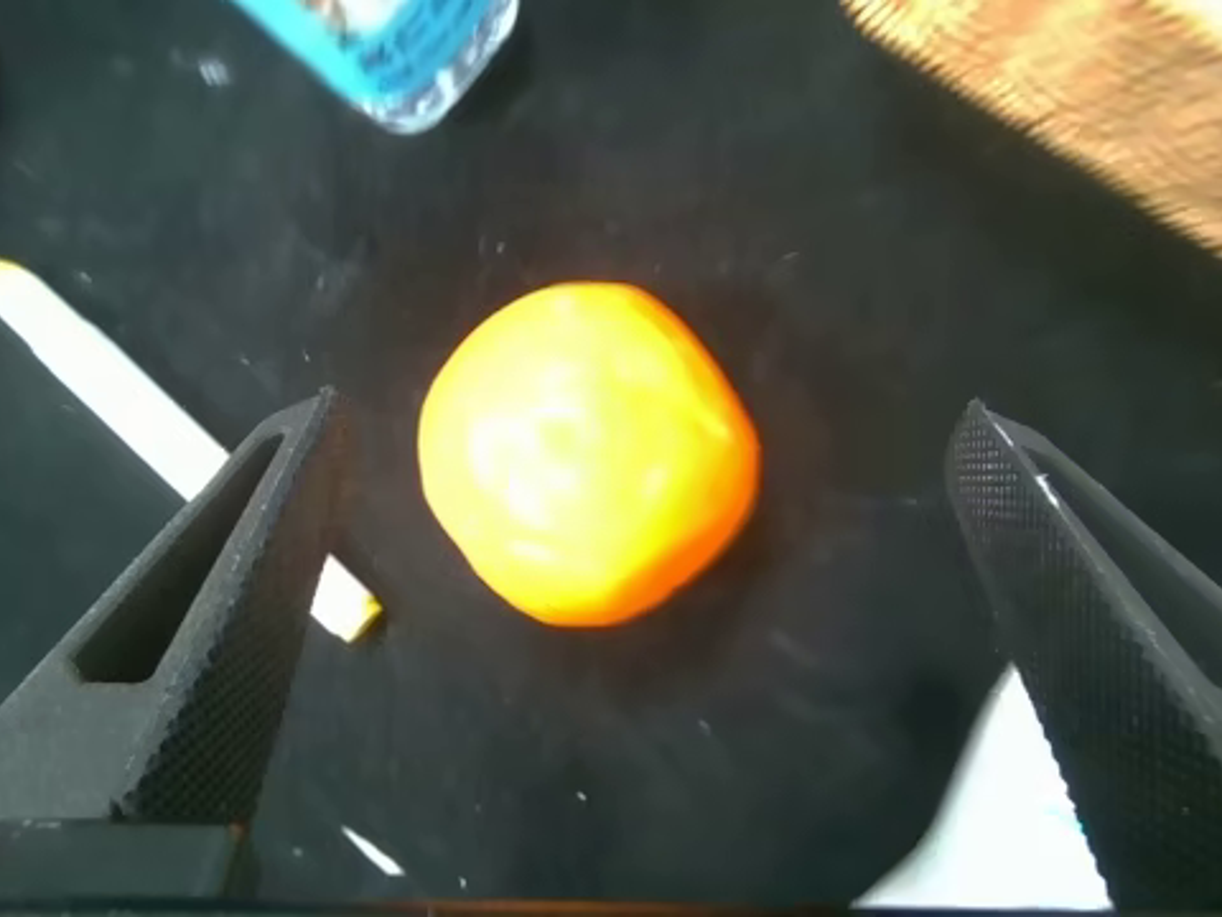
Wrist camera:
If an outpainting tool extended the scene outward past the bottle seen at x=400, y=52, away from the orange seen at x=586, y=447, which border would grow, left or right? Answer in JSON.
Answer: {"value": "left"}
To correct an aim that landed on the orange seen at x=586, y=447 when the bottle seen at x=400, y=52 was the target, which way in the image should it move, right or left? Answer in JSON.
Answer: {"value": "left"}
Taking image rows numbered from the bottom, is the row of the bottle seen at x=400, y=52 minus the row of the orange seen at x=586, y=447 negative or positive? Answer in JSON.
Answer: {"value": "positive"}
